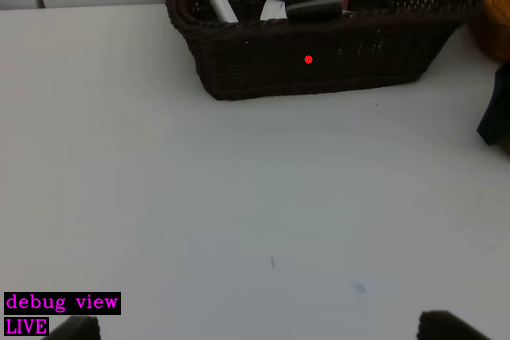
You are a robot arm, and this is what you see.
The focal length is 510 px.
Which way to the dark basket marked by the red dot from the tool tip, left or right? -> Right
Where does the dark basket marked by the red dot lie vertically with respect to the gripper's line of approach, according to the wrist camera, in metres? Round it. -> 0.02 m up
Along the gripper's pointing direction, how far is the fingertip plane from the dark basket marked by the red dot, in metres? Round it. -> 0.33 m
